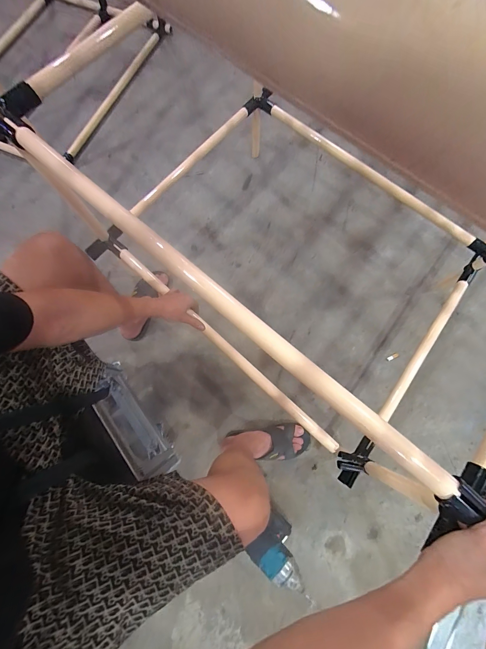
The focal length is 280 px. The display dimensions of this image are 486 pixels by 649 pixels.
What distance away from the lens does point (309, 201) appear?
1055 millimetres

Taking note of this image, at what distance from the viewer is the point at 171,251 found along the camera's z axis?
0.372 metres

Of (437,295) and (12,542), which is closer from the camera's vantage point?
(12,542)

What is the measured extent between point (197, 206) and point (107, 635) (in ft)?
3.373

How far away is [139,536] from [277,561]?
35.9cm

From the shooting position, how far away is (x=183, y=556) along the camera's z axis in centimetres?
32.9

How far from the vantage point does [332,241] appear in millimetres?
1008

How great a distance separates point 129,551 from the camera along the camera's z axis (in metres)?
0.330

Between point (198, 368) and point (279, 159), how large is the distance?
2.830 ft

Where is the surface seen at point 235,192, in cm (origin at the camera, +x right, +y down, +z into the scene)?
(-2.9, -47.8, 102.1)

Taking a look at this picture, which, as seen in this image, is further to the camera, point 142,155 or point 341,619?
point 142,155

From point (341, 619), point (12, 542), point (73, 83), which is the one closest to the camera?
point (341, 619)

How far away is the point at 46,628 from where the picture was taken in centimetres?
31.6

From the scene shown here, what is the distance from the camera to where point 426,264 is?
96.0 centimetres

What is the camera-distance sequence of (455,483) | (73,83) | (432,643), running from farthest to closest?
1. (73,83)
2. (432,643)
3. (455,483)

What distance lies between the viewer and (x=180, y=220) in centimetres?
102.5

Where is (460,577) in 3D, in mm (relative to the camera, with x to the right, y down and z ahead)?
(214, 247, 276)

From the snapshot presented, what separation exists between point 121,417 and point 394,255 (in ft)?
3.427

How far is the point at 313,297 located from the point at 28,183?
3.509 feet

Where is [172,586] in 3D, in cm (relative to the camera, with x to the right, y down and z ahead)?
(-8.2, 30.5, 32.7)

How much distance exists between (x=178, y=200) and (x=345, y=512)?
1.117 m

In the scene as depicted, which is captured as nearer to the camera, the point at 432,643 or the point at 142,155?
the point at 432,643

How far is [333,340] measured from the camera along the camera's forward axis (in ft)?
2.985
